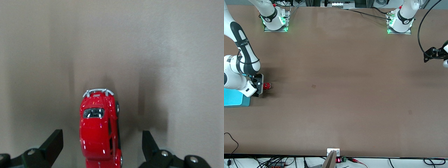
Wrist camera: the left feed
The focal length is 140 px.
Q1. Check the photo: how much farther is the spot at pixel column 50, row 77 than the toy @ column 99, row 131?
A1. Approximately 2.1 inches.

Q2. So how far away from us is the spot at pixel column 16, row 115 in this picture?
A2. Approximately 8.0 inches.

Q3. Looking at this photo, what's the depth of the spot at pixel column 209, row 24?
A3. Approximately 5.6 inches.

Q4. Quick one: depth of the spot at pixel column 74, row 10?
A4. Approximately 6.7 inches.

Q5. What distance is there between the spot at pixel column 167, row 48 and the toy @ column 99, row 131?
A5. Approximately 4.6 inches.

